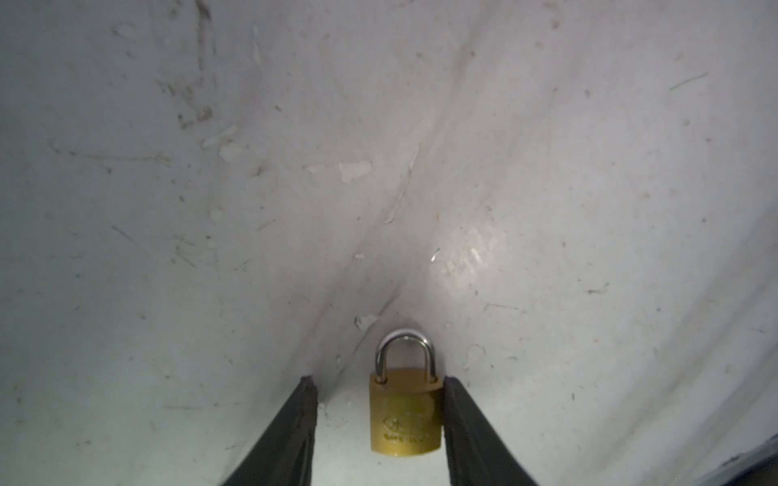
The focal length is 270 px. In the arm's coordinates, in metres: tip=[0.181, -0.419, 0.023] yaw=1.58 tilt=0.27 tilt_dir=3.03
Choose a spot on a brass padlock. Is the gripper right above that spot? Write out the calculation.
Brass padlock: pixel (406, 390)
Spot straight below the gripper: (379, 397)
Error right in the picture ≈ 0.008 m
Error up in the picture ≈ 0.007 m
Picture right, in the arm's axes = (cos(yaw), sin(yaw)) = (cos(1.58), sin(1.58)) = (-0.009, 1.000)
Picture up, in the arm's axes = (-sin(yaw), cos(yaw)) = (-1.000, -0.009)
Move = error right × picture right + error up × picture up = 0.008 × (-0.009, 1.000) + 0.007 × (-1.000, -0.009) = (-0.007, 0.008) m
Target = tip + move = (0.181, -0.419) + (-0.007, 0.008) = (0.174, -0.411) m
Distance to move = √((-0.007)² + 0.008²) = 0.011 m
Lined up (within 0.02 m)? 0.011 < 0.02, so yes
